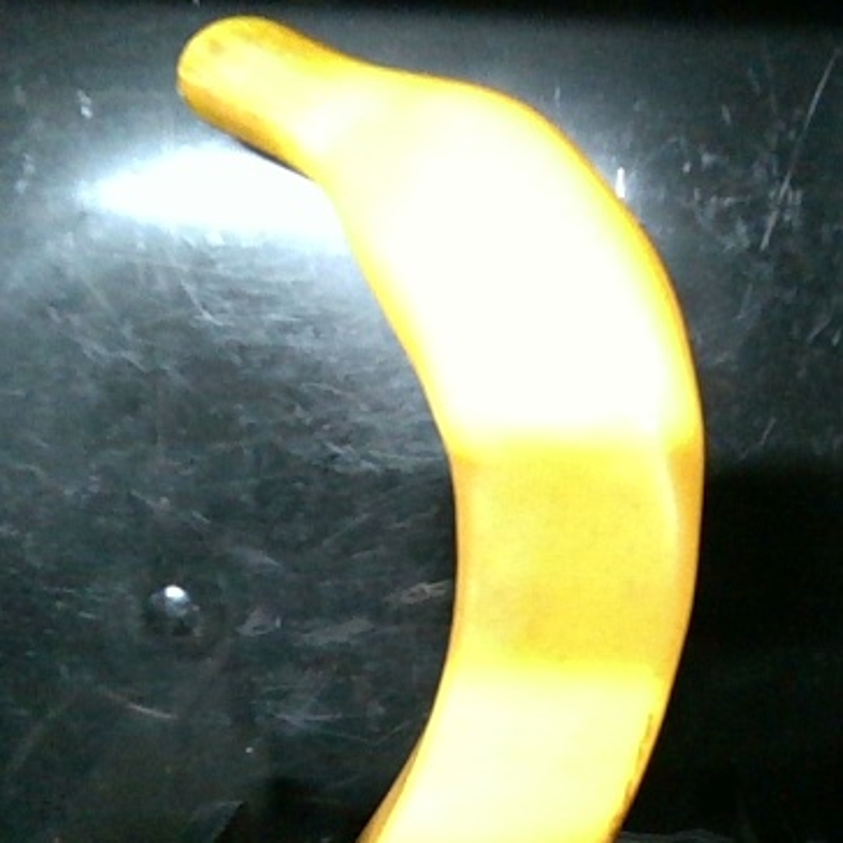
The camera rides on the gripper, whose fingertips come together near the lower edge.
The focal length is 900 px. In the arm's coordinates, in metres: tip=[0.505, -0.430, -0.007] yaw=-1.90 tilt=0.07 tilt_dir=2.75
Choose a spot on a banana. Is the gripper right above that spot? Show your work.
Banana: at (516, 279)
Going straight down, the gripper lands at: (496, 826)
Gap right in the picture: about 0.008 m
Gap up in the picture: about 0.096 m
Picture right, in the arm's axes = (cos(yaw), sin(yaw)) = (cos(-1.90), sin(-1.90)) = (-0.323, -0.946)
Picture up, in the arm's axes = (-sin(yaw), cos(yaw)) = (0.946, -0.323)
Move = gap right * picture right + gap up * picture up = 0.008 * (-0.323, -0.946) + 0.096 * (0.946, -0.323) = (0.088, -0.039) m
New position = tip + move = (0.505, -0.430) + (0.088, -0.039) = (0.593, -0.469) m
Distance to move = sqrt(0.088^2 + (-0.039)^2) = 0.096 m
Lined up (within 0.02 m)? 0.096 >= 0.02, so no
